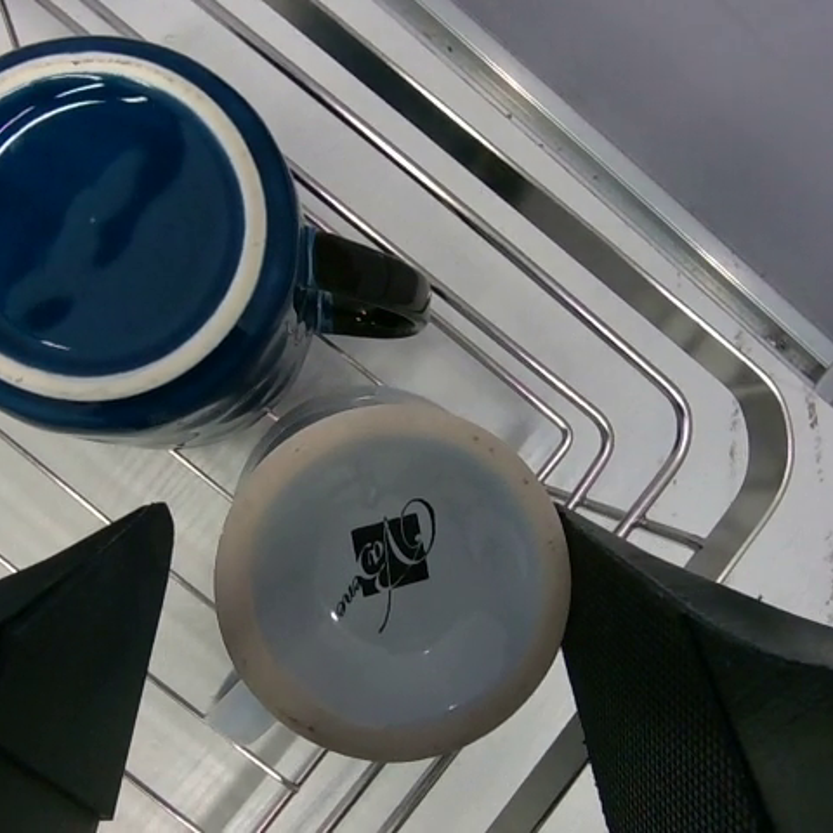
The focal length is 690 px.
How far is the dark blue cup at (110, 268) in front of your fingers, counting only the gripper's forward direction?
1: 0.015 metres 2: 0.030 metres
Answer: 2
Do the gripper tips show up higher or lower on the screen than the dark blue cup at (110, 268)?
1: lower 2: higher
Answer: 1
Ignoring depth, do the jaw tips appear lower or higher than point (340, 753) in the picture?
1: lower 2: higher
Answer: 2
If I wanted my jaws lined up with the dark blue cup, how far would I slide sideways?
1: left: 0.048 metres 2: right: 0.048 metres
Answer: 1
